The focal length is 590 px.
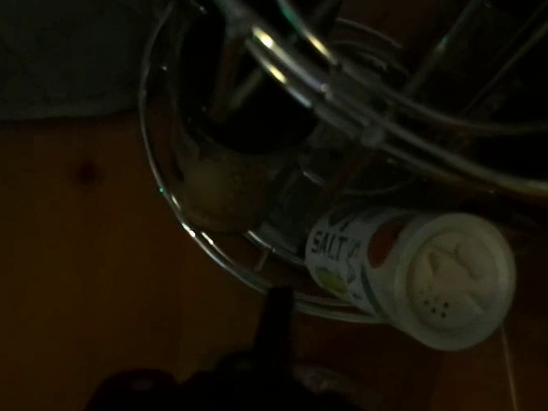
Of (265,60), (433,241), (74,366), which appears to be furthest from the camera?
(74,366)

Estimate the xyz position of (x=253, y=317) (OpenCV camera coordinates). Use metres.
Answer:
(-0.009, 0.049, 0.258)

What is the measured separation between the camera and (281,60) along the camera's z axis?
4.94 inches

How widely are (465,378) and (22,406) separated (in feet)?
0.613

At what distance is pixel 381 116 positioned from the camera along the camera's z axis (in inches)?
5.01

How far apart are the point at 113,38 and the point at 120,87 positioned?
0.025 meters

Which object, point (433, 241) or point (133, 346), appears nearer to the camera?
point (433, 241)

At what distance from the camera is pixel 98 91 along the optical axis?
273mm

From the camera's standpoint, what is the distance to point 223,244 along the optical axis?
10.24 inches

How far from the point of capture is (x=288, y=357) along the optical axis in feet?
0.421

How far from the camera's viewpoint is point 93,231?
25.8 cm

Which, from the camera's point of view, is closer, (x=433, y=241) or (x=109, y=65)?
(x=433, y=241)

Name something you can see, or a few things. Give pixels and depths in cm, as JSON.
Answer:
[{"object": "white bottle labelled SALT", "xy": [342, 259], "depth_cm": 20.0}, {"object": "top shelf", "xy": [371, 129], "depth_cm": 12.9}]

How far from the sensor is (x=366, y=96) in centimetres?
13.4

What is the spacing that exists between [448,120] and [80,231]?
0.173m

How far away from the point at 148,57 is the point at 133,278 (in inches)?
3.54

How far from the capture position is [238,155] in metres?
0.180

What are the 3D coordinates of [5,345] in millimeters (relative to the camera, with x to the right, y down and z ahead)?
(-102, 54, 236)
